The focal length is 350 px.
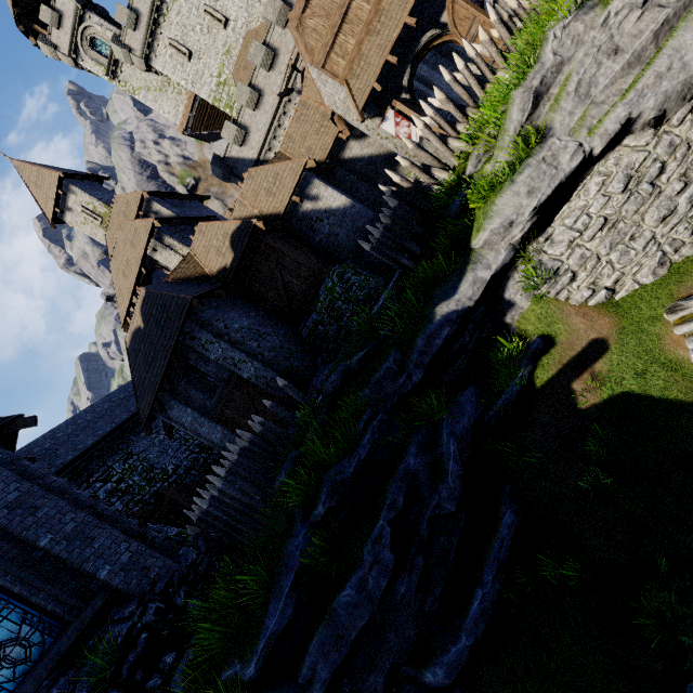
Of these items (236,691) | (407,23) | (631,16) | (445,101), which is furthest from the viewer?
(407,23)

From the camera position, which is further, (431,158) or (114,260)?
(114,260)

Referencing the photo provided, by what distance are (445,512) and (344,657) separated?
9.83ft

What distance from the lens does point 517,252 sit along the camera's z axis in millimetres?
8750

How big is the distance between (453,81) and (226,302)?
36.9 ft

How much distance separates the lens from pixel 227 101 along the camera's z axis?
3391 cm

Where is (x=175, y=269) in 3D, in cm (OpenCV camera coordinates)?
(-839, -381, 1705)

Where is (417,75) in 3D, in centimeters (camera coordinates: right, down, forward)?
(493, -1886, 2409)

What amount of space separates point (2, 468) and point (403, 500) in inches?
382

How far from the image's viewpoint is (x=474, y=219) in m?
9.06

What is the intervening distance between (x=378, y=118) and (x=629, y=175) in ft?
36.2

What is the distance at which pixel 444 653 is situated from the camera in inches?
242

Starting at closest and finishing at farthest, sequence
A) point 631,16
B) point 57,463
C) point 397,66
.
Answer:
point 631,16 < point 397,66 < point 57,463

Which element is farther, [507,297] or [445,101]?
[445,101]

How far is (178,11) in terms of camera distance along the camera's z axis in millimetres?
31891

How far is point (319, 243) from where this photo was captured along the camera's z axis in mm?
17719

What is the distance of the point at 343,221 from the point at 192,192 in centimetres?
7355

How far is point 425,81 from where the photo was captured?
24266mm

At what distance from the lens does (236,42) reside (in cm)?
3203

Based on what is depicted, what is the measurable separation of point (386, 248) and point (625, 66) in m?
6.74

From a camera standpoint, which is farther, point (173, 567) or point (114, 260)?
point (114, 260)

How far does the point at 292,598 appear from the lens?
6.20 meters

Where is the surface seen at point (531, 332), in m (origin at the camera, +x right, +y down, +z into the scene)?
(4.77, -0.35, 8.95)
